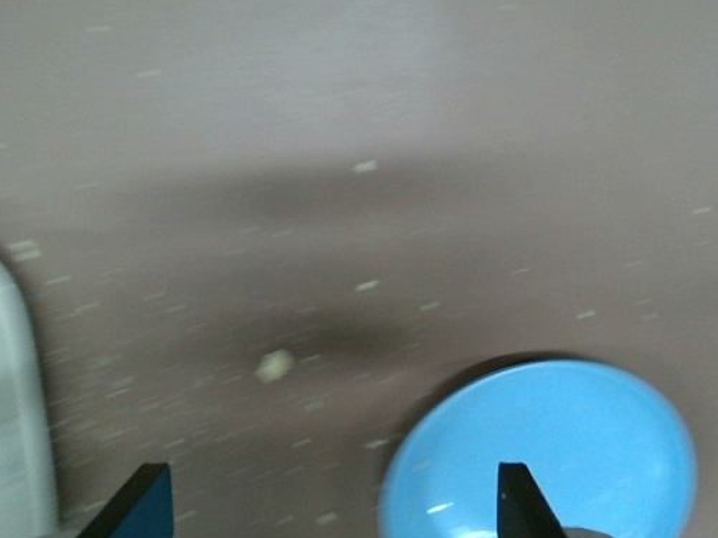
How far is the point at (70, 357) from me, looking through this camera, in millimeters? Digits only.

336

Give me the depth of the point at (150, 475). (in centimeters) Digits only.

14.1

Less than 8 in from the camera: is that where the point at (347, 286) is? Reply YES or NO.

NO.

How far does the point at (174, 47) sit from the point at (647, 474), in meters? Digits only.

0.394

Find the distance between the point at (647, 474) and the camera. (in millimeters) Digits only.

365

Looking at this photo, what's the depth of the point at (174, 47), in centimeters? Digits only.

29.3

